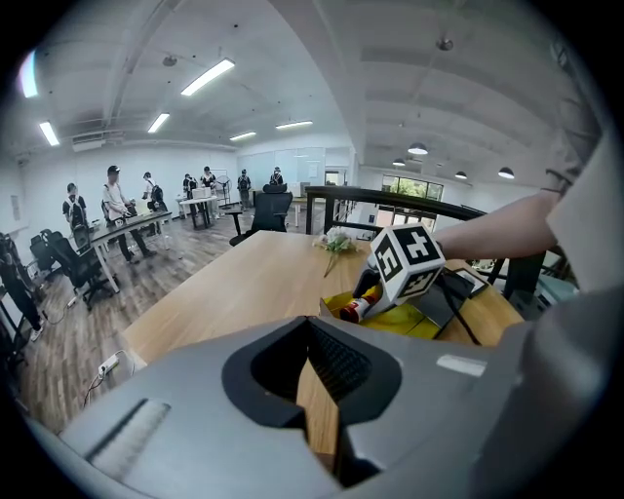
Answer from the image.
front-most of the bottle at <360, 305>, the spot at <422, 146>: the bottle at <360, 305>
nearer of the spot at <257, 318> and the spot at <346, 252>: the spot at <257, 318>
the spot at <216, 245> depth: 263 cm
